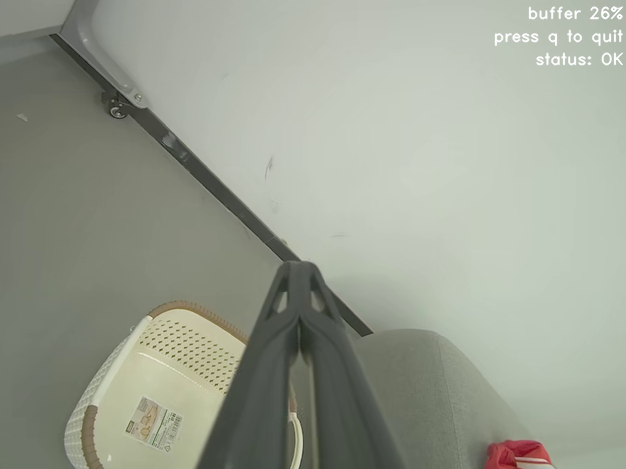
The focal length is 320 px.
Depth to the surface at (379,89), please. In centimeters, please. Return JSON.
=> {"estimate_cm": 70.6}
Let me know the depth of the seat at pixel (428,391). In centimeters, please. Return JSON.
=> {"estimate_cm": 63.5}
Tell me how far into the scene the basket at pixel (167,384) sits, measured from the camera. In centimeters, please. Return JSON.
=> {"estimate_cm": 54.2}
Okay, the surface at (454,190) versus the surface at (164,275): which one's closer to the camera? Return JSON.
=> {"estimate": "surface at (164,275)"}
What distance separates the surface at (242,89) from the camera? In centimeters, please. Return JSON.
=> {"estimate_cm": 74.5}
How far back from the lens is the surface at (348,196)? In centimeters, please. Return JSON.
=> {"estimate_cm": 85.9}
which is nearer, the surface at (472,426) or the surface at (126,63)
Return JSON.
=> {"estimate": "surface at (472,426)"}
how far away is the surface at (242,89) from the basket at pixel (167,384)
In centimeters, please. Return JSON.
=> {"estimate_cm": 64.9}
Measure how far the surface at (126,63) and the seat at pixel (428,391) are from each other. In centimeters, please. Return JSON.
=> {"estimate_cm": 100.4}
